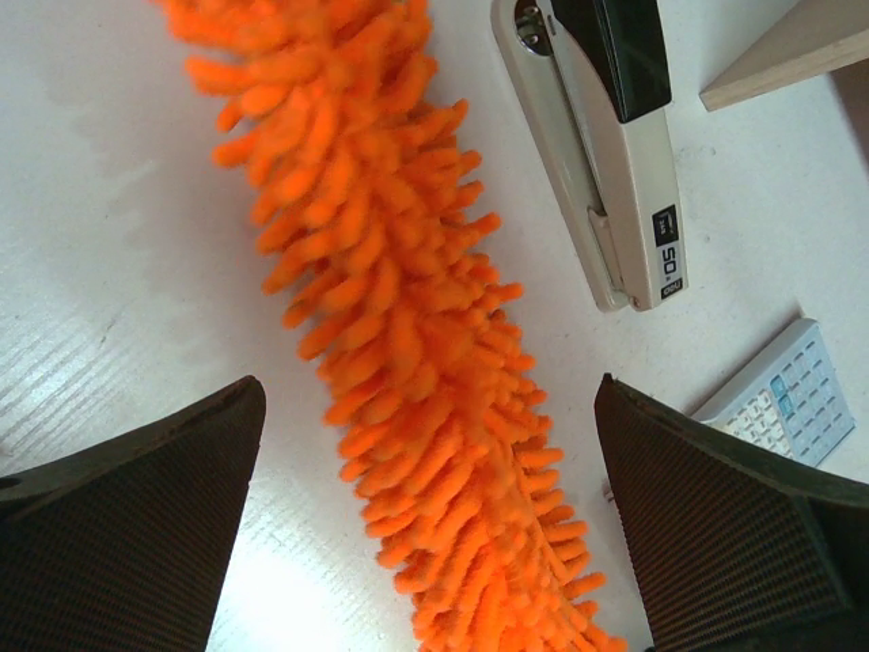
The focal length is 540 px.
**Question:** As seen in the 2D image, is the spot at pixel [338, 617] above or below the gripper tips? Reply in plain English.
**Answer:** In the 2D image, the spot at pixel [338, 617] is below the gripper tips.

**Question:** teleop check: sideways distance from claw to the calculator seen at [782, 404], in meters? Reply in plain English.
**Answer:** To be in line with the calculator seen at [782, 404], the fingertips should slide 0.192 m to the right.

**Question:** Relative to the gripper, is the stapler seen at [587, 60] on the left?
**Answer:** No

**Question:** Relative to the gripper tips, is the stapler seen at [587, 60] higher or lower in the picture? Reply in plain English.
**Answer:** In the picture, the stapler seen at [587, 60] appears higher than the gripper tips.

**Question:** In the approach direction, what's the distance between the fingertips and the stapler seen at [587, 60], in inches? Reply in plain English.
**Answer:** The approach depth from the fingertips to the stapler seen at [587, 60] is about 4.7 in.

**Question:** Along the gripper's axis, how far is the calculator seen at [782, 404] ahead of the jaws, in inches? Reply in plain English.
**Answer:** The along-axis distance from the fingertips to the calculator seen at [782, 404] works out to 2.7 in.

